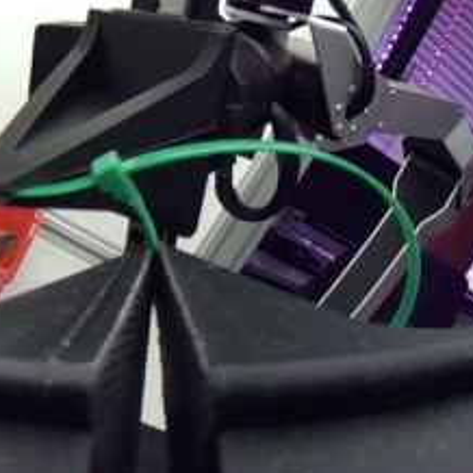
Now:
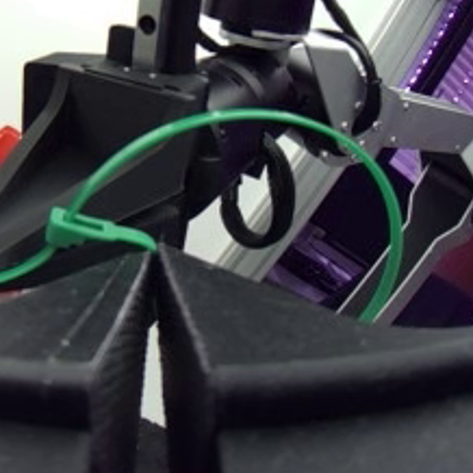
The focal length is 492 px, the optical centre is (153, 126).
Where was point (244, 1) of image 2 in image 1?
moved
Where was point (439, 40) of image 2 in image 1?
[408, 15]
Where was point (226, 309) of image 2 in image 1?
on the gripper
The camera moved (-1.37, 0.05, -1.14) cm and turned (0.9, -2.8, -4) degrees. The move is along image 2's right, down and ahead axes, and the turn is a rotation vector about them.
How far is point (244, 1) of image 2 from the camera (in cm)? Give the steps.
Match in image 1: it moved, so can't triangulate
Estimated depth: about 21.6 cm
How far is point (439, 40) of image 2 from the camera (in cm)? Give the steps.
Match in image 1: (408, 15)
Lens distortion: too large to triangulate
Estimated depth: about 234.9 cm
